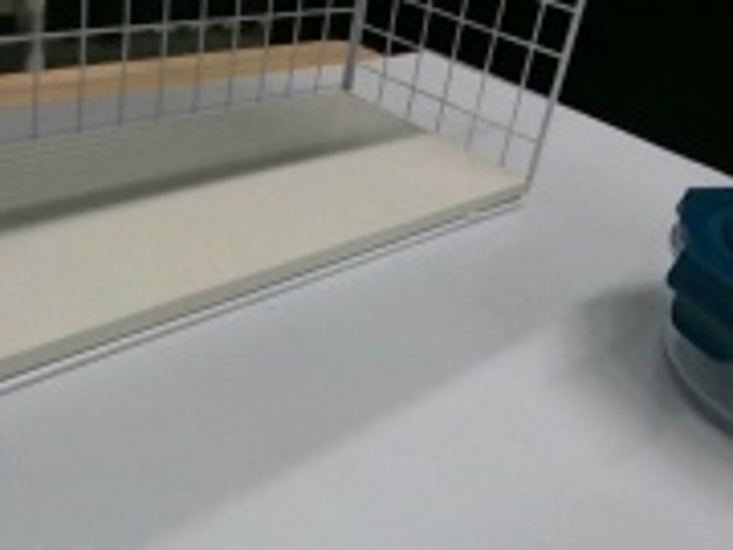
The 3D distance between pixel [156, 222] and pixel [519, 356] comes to 0.173 metres.
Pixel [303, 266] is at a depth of 0.404 metres.
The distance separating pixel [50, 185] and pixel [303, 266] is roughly 0.125 metres.
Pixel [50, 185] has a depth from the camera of 0.408 metres.
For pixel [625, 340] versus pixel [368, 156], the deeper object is pixel [368, 156].
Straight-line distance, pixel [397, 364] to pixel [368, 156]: 0.184 metres.
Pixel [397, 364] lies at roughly 0.365 metres from the camera.
